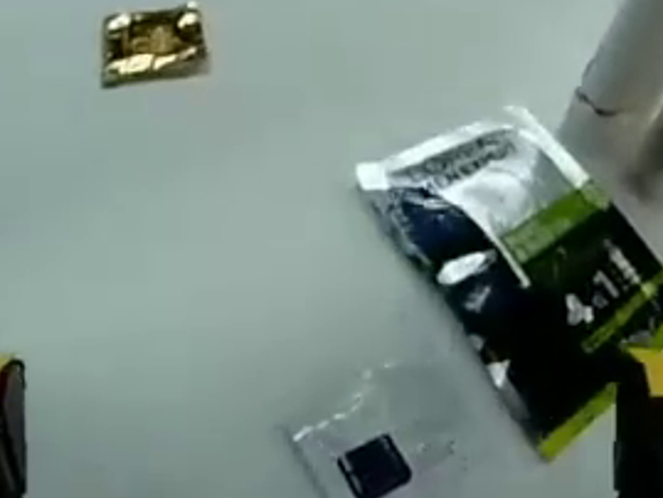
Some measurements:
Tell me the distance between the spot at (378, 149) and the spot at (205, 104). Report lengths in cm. 9.5 cm
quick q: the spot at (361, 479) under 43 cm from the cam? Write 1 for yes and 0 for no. 1
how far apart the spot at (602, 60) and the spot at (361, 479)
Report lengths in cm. 22.5 cm
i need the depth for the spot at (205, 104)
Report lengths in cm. 26.7 cm
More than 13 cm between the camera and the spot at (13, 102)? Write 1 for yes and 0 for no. 1
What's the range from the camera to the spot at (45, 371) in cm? 19.0 cm
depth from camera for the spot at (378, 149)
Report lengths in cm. 26.4 cm
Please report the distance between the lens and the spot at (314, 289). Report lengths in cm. 22.3 cm
